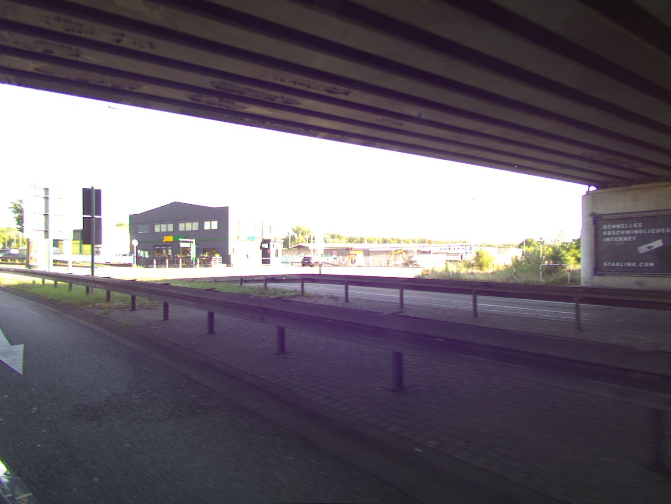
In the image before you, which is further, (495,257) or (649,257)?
(495,257)

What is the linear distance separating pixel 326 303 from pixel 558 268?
20666mm

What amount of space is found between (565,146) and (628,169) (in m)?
6.14

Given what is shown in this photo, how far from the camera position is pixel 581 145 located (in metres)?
14.2

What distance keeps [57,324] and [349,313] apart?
6341 mm

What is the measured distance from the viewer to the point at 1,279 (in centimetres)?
2256

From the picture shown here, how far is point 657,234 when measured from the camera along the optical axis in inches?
752

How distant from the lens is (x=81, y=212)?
13.4m

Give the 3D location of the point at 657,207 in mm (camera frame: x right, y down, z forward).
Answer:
(14340, -1916, 19139)

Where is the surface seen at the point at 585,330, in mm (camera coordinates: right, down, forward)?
(4324, 1327, 7415)

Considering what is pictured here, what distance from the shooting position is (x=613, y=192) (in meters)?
20.4

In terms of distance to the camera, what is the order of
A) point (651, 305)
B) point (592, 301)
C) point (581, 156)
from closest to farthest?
point (651, 305) → point (592, 301) → point (581, 156)

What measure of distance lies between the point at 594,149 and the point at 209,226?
149 ft

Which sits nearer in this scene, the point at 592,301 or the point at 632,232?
the point at 592,301

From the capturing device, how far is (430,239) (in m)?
31.3

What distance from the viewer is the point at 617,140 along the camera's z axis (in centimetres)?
1350

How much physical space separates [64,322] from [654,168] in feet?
69.9

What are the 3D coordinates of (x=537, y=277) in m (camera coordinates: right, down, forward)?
(11.03, 1.37, 23.28)

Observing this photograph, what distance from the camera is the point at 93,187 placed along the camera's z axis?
13.8 metres

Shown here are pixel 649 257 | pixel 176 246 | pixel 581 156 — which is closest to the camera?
pixel 581 156

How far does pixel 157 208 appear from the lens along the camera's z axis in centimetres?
5621

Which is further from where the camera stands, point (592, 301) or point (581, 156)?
point (581, 156)

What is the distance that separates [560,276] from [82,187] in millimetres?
24527
